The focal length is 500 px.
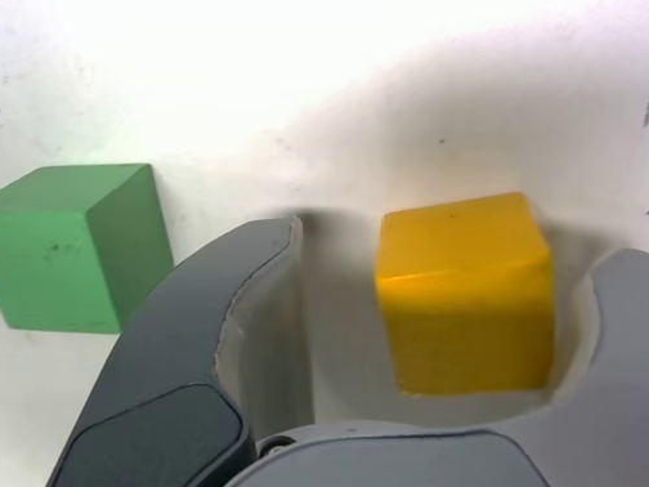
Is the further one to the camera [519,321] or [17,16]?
[17,16]

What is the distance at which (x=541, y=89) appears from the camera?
13.5 cm

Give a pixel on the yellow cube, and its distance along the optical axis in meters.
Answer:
[468,300], 0.121 meters

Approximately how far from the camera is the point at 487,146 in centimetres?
14.4

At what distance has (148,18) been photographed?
0.458 ft

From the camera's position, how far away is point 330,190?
0.512 ft

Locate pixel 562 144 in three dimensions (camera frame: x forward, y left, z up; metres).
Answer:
(0.141, -0.064, 0.027)

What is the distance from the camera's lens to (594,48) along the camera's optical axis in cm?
12.9

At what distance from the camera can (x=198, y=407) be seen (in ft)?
0.229

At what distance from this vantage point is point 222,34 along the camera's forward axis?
0.456ft

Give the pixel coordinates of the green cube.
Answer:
(57, 257)

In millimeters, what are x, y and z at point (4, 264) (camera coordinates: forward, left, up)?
(137, 91, -6)

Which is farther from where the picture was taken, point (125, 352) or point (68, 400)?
point (68, 400)

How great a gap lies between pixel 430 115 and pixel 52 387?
0.200 metres

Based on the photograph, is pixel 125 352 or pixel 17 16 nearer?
pixel 125 352

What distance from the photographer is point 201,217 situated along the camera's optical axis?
0.547 ft

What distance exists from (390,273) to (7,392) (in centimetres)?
20.7

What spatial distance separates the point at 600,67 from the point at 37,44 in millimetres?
156

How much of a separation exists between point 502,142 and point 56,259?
0.127m
